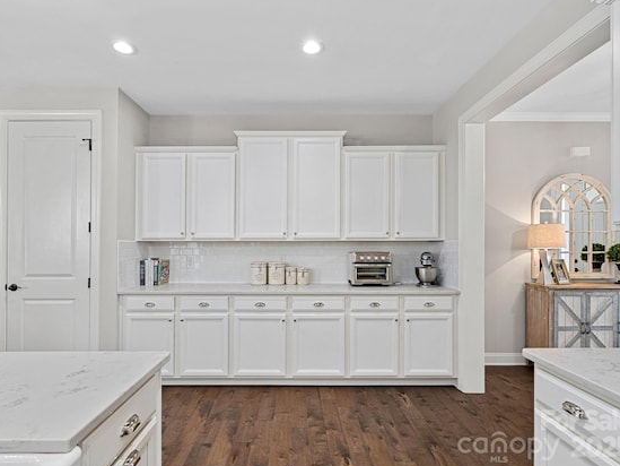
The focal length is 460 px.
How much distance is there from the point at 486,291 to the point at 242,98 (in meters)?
3.28

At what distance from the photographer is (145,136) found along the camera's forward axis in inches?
185

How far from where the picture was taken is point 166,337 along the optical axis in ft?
13.5

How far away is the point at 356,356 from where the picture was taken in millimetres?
4175

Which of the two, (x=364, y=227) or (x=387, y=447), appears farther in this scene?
(x=364, y=227)

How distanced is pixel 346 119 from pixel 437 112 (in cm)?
94

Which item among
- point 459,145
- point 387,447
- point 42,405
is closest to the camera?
point 42,405

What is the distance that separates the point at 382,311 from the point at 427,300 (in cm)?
43

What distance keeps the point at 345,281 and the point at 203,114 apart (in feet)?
7.59

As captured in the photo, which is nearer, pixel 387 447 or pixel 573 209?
pixel 387 447

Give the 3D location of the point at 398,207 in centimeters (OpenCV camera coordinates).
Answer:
(86, -25, 450)

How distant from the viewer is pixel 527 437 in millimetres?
3162

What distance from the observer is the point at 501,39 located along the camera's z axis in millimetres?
3081

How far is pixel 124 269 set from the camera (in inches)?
162

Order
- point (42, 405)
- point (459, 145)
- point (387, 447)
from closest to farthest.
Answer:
point (42, 405)
point (387, 447)
point (459, 145)

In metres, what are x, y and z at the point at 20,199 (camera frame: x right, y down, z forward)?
(-2.50, -0.29, 3.86)

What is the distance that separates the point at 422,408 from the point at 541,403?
81.1 inches

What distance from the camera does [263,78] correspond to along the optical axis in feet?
12.4

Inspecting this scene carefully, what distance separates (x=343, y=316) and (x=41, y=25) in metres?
3.19

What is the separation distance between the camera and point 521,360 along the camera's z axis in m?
5.02

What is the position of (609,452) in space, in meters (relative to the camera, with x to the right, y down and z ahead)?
(0.87, 0.64, 1.36)

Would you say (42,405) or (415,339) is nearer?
(42,405)

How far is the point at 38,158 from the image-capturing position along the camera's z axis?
3882mm
